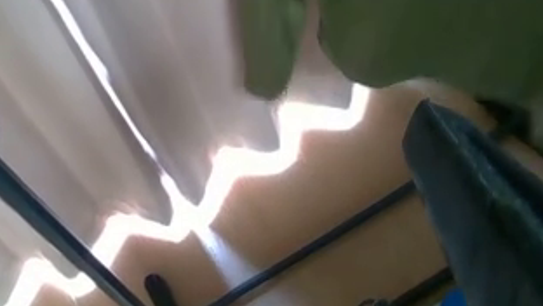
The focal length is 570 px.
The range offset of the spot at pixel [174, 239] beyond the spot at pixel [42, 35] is 47.1 cm.
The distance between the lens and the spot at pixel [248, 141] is 100.2 cm.
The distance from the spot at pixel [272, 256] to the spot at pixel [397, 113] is 37.1 cm.
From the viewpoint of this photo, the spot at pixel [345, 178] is 110.5 cm away.
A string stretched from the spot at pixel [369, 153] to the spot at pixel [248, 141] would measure 25.6 cm.
